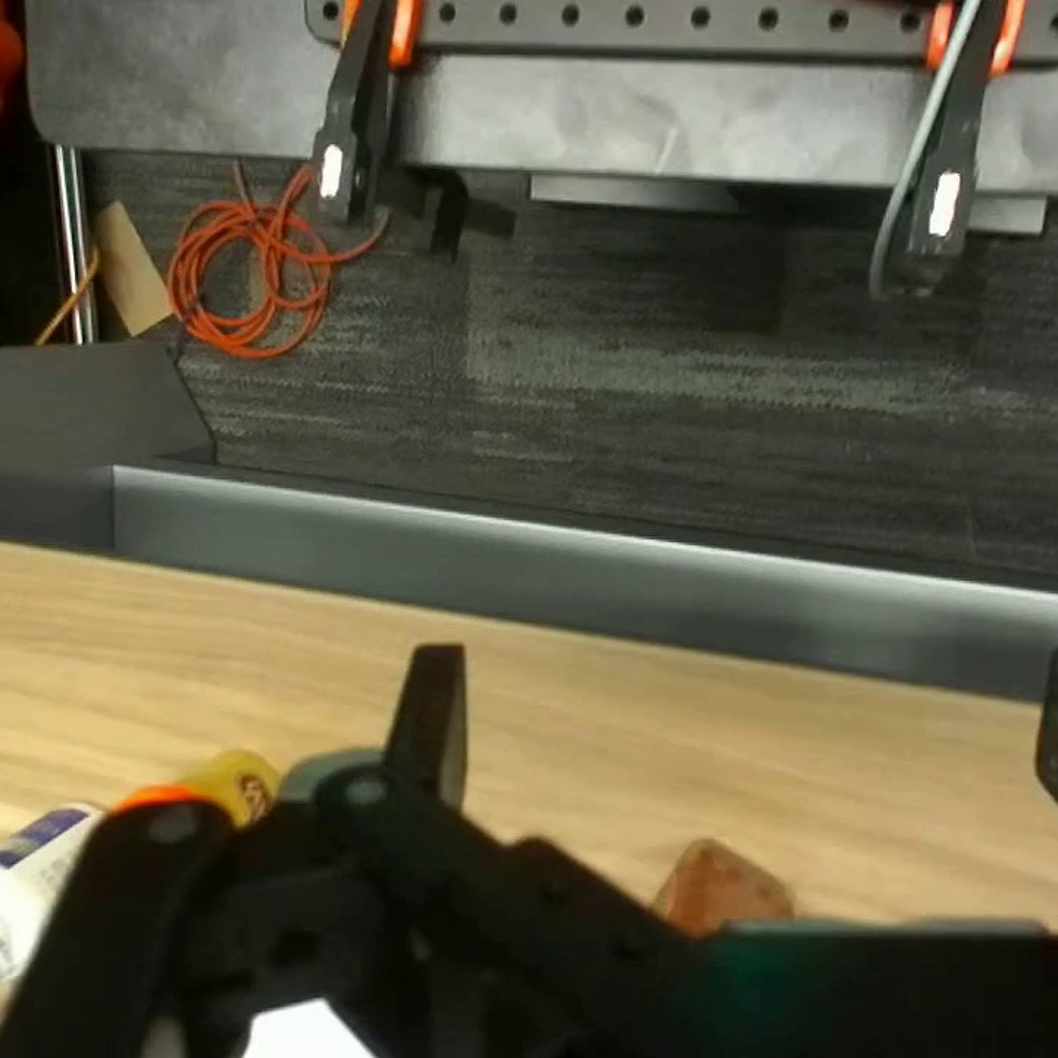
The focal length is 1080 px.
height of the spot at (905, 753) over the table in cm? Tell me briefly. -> Measured up from the table, the spot at (905, 753) is at 0.0cm.
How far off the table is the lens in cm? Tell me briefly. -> The lens's height over the table is 36.4cm.
